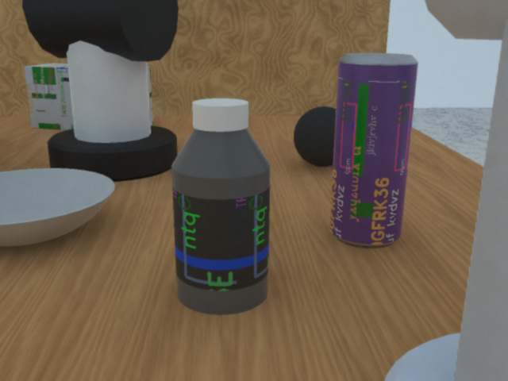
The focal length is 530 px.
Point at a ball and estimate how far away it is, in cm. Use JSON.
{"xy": [316, 136], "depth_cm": 55.9}
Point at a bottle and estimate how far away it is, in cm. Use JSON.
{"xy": [221, 212], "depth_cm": 27.5}
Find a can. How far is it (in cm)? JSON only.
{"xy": [371, 147], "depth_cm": 35.5}
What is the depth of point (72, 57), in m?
0.53
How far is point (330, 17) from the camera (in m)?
0.96
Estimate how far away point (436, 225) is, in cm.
42.7
